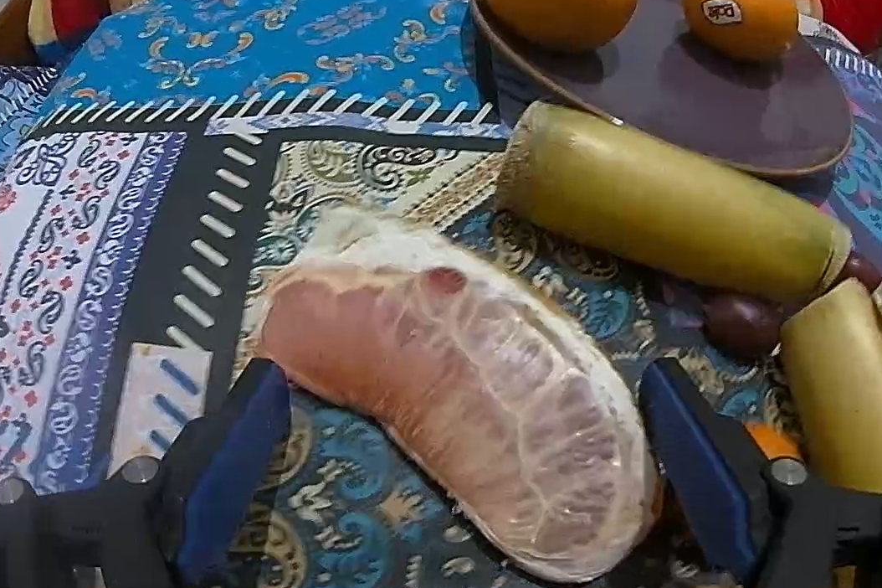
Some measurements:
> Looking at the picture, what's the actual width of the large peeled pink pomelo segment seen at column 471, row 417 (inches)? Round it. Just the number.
2
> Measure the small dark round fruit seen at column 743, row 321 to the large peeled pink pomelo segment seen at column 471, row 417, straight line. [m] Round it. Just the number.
0.09
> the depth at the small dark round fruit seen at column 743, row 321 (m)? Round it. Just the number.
0.14
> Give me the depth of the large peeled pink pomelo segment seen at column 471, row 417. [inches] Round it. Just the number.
4
